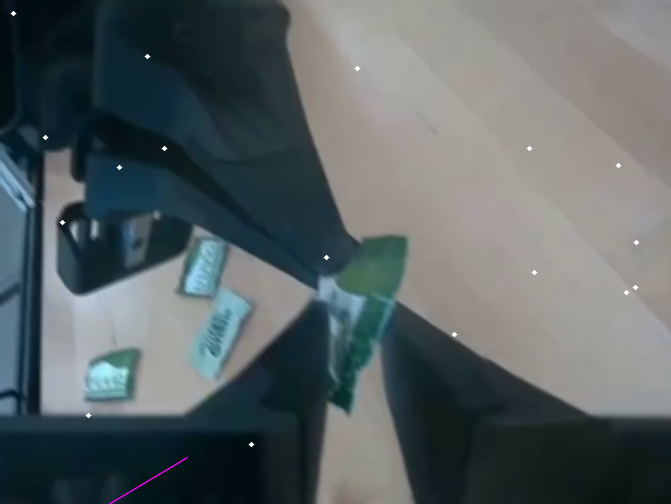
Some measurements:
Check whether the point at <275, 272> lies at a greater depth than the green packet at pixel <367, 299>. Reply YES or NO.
YES
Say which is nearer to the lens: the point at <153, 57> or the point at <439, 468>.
the point at <439, 468>
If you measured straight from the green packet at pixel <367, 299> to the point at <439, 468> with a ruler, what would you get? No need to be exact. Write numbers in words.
three centimetres
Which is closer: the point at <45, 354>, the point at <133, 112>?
the point at <133, 112>
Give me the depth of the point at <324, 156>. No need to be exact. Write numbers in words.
thirty-five centimetres
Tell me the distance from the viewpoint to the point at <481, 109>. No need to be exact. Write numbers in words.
thirty-one centimetres
